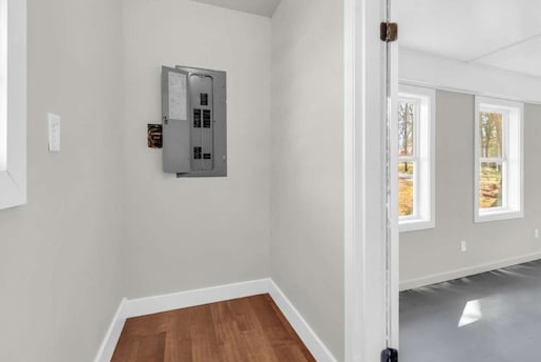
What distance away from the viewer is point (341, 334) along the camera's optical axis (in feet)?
4.64

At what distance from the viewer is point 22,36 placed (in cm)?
78

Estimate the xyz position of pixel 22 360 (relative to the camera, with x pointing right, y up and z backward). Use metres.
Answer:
(-0.71, -0.51, -0.86)

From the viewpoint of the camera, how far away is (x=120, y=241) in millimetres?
2086

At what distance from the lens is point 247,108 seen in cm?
239

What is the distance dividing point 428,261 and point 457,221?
0.56 m

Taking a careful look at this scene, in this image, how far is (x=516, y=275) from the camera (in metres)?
2.78

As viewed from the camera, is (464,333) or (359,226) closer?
(359,226)

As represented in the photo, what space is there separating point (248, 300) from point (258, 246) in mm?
447

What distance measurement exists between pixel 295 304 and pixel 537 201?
303 cm

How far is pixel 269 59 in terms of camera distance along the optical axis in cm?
242

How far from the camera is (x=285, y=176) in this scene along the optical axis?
7.01 ft

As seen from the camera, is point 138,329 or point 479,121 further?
point 479,121

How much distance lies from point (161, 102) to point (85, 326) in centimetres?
152

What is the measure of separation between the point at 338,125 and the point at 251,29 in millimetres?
1535

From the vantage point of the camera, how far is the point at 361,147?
48.2 inches

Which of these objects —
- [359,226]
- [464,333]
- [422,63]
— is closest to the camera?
[359,226]

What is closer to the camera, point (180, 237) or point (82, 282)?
point (82, 282)

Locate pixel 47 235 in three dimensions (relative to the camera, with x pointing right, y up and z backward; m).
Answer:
(-0.77, -0.18, -1.01)

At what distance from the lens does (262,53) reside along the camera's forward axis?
240cm

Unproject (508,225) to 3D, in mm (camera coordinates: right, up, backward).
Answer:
(2775, -515, -2975)

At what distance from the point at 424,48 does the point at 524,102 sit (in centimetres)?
142

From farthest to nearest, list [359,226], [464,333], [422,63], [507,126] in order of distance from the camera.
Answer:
1. [507,126]
2. [422,63]
3. [464,333]
4. [359,226]
